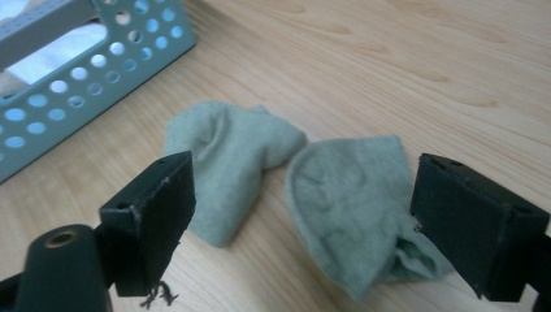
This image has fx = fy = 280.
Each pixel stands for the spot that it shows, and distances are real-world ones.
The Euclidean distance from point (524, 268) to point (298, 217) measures 0.086 meters.
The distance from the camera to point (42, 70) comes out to 0.209 meters.
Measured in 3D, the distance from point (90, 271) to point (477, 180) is 0.090 meters.
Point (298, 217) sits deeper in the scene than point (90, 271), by 0.085 meters.
